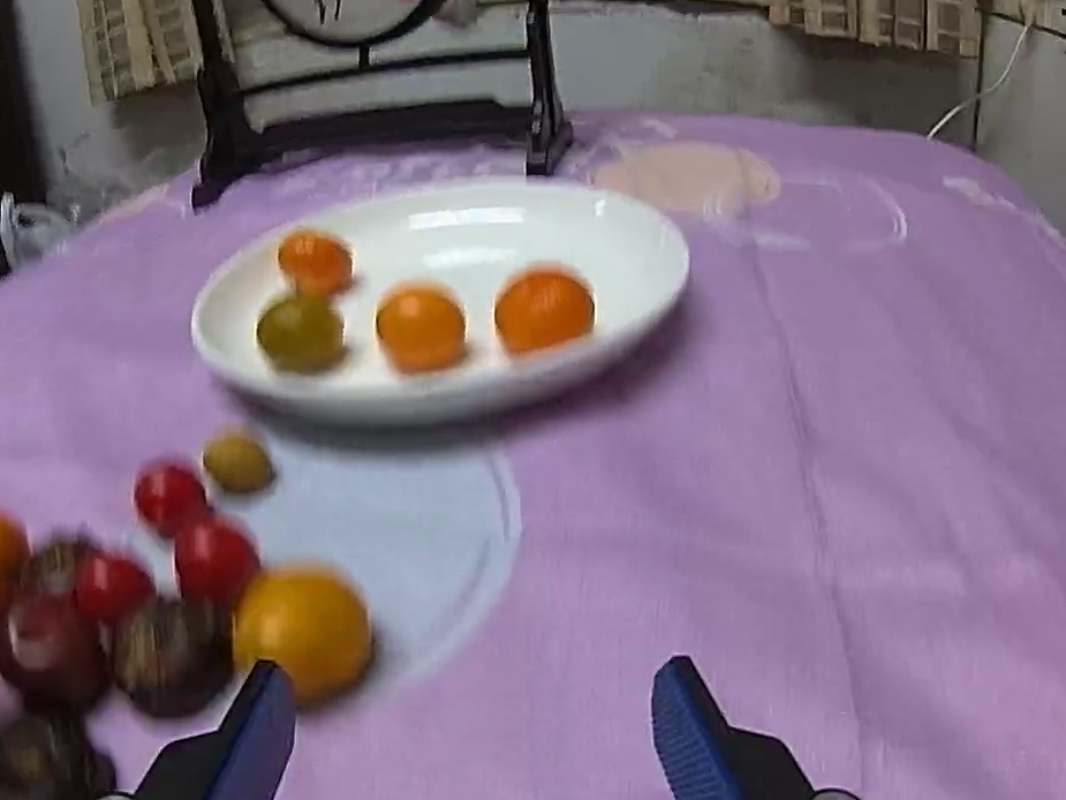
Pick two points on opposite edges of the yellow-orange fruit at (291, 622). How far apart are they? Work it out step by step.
Physical size ≈ 3.9 cm
Edge pixels: (244, 595), (367, 667)
Size in the image = sqrt((367 - 244)^2 + (667 - 595)^2) = 143 px
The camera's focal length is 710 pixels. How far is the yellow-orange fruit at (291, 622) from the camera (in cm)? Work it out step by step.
Depth = focal length * physical size / size in the image = 710 * 3.9 / 143 = 19.4 cm
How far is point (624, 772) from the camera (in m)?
0.165
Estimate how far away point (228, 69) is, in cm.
61.8
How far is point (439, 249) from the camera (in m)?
0.423
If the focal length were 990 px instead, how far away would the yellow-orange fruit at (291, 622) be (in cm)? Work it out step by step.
Depth = focal length * physical size / size in the image = 990 * 3.9 / 143 = 27.0 cm
